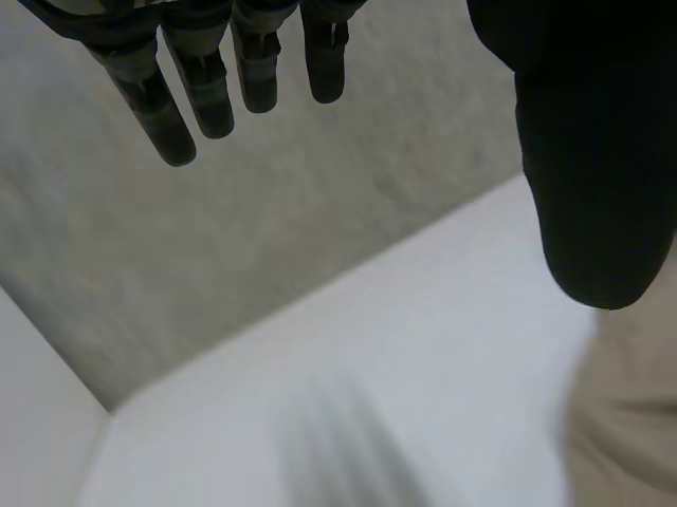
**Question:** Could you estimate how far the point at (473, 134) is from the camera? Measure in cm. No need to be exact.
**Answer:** I'd say 76 cm.

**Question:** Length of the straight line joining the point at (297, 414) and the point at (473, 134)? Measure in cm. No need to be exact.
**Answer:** Straight line: 58 cm.

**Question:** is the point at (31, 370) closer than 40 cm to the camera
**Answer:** no

